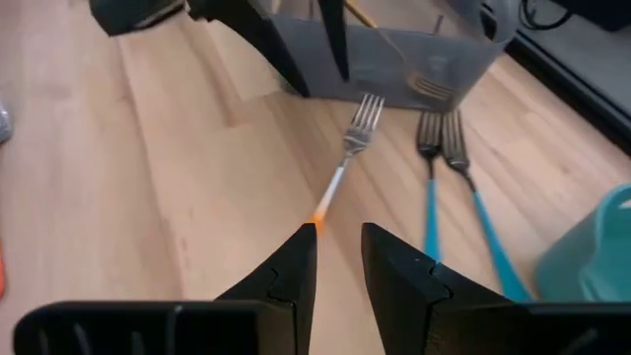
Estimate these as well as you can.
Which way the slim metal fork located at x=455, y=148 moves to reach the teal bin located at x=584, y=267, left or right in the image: right.
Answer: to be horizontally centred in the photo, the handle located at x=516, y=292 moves left.
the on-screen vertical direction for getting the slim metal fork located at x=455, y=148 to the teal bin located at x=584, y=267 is down
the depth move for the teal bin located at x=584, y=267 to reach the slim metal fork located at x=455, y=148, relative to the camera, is farther
